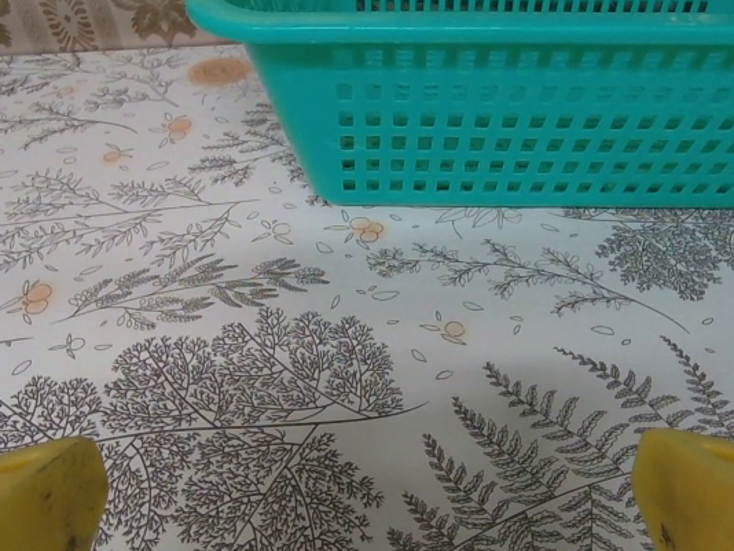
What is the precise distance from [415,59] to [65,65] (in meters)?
0.30

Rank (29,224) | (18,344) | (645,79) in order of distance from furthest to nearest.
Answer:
1. (29,224)
2. (18,344)
3. (645,79)

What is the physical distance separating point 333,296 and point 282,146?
11.2 cm

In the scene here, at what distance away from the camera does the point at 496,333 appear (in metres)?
0.21

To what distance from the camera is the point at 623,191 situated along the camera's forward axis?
9.52 inches

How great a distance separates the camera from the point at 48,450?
85 millimetres

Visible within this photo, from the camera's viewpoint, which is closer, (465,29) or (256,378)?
(465,29)

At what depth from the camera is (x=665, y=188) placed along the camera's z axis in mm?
239

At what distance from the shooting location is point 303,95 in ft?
0.64

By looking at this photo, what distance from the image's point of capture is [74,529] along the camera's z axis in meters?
0.09

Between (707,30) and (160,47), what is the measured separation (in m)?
0.39

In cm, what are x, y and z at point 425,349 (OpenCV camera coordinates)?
(2.2, 2.8, 20.8)

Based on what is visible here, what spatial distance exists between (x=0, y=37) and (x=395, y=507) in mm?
449

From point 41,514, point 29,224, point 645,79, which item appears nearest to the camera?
point 41,514

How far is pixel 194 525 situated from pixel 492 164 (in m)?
0.18

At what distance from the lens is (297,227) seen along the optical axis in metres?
0.25

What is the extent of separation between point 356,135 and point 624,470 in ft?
0.50

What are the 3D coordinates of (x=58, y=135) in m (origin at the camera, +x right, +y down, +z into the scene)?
(-0.179, -0.081, 0.305)

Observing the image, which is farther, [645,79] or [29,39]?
[29,39]

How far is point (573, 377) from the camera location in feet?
0.65

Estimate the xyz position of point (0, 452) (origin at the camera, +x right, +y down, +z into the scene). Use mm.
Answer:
(-124, 60, 181)

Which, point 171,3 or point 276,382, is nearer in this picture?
point 276,382

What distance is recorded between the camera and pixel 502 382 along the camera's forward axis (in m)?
0.20
